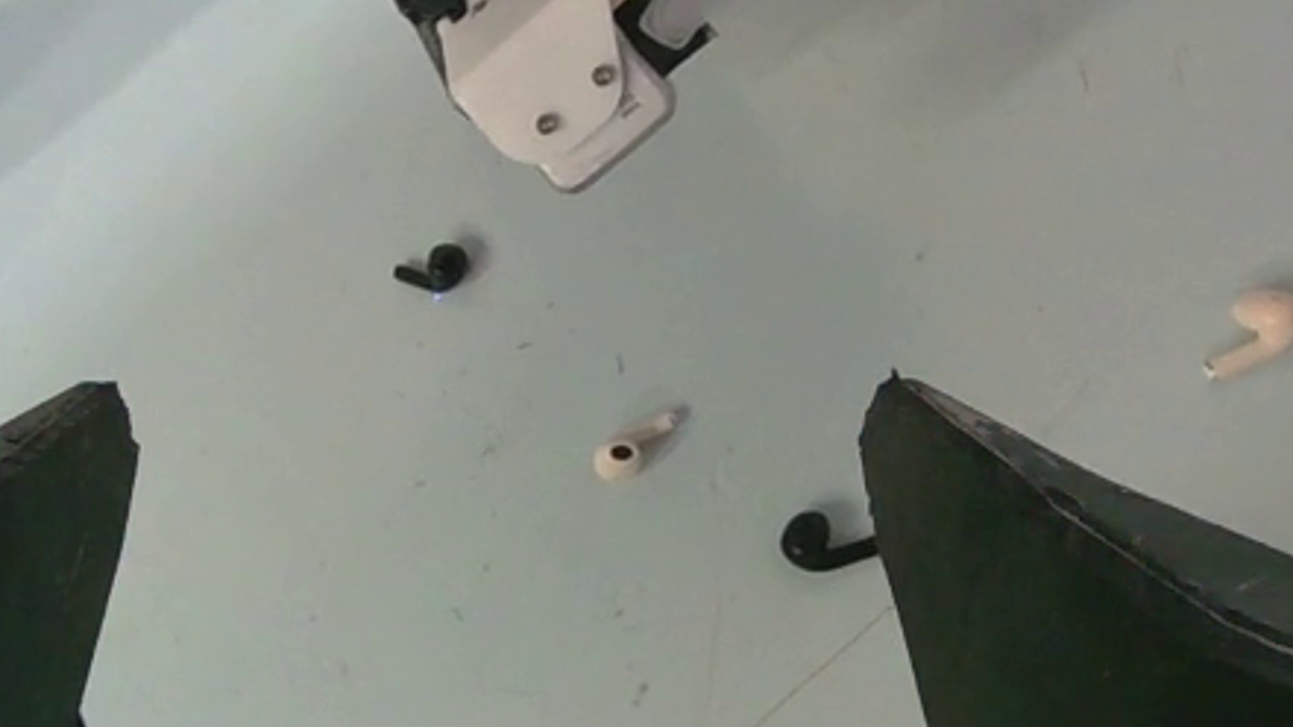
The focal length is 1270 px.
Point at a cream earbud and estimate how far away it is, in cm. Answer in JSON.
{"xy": [1271, 312], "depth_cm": 37.0}
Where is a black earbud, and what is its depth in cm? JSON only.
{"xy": [813, 549], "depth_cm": 39.3}
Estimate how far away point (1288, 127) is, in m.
0.39
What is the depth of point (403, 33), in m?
0.54
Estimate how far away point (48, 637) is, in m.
0.12
